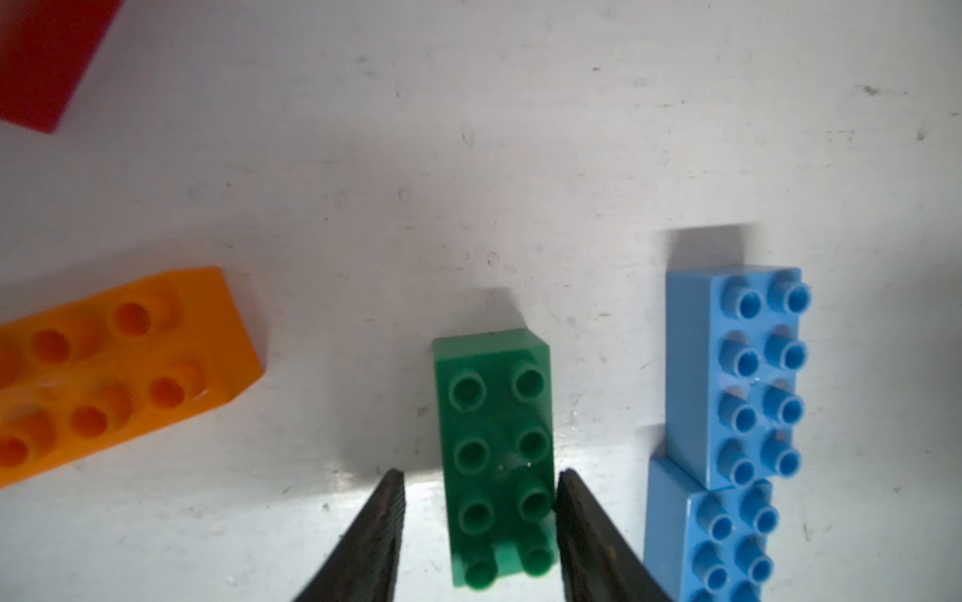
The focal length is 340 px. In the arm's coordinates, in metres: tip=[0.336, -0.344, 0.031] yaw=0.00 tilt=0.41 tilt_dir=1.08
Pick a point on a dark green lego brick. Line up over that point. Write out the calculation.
Dark green lego brick: at (495, 458)
Going straight down, the gripper lands at: (479, 485)
Error right in the picture: about 0.004 m
Error up in the picture: about 0.008 m
Picture right, in the arm's axes = (cos(yaw), sin(yaw)) = (cos(0.00), sin(0.00)) = (1.000, 0.000)
Picture up, in the arm's axes = (-sin(yaw), cos(yaw)) = (0.000, 1.000)
Move = error right * picture right + error up * picture up = 0.004 * (1.000, 0.000) + 0.008 * (0.000, 1.000) = (0.004, 0.008) m
Goal = tip + move = (0.336, -0.344) + (0.004, 0.008) = (0.340, -0.336) m
Distance to move = sqrt(0.004^2 + 0.008^2) = 0.009 m
Lined up already (within 0.02 m)? 0.009 < 0.02, so yes
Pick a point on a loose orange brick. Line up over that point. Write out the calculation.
Loose orange brick: at (114, 365)
Going straight down, the gripper lands at: (479, 485)
Error right in the picture: about -0.082 m
Error up in the picture: about 0.038 m
Picture right, in the arm's axes = (cos(yaw), sin(yaw)) = (cos(0.00), sin(0.00)) = (1.000, 0.000)
Picture up, in the arm's axes = (-sin(yaw), cos(yaw)) = (0.000, 1.000)
Move = error right * picture right + error up * picture up = -0.082 * (1.000, 0.000) + 0.038 * (0.000, 1.000) = (-0.082, 0.038) m
Goal = tip + move = (0.336, -0.344) + (-0.082, 0.038) = (0.254, -0.306) m
Distance to move = sqrt((-0.082)^2 + 0.038^2) = 0.090 m
Lined up already (within 0.02 m)? 0.090 >= 0.02, so no
